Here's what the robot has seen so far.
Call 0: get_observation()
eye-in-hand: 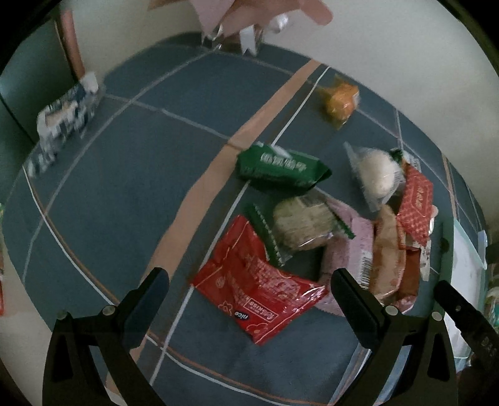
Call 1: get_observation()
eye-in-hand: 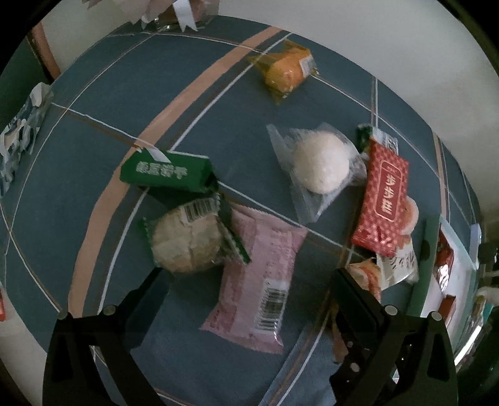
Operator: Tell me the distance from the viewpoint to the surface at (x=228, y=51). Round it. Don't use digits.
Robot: twenty-one centimetres
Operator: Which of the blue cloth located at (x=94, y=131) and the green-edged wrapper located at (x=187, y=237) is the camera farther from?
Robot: the blue cloth
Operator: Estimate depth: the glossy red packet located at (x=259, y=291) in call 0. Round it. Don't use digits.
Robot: twelve centimetres
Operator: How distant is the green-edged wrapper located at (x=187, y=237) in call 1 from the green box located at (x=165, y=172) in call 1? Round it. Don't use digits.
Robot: five centimetres
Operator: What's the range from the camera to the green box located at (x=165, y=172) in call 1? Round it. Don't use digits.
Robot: twelve centimetres
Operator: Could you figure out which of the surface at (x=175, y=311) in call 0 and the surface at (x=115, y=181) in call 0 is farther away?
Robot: the surface at (x=115, y=181) in call 0
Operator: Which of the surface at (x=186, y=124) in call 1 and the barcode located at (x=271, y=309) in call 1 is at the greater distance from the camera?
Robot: the surface at (x=186, y=124) in call 1
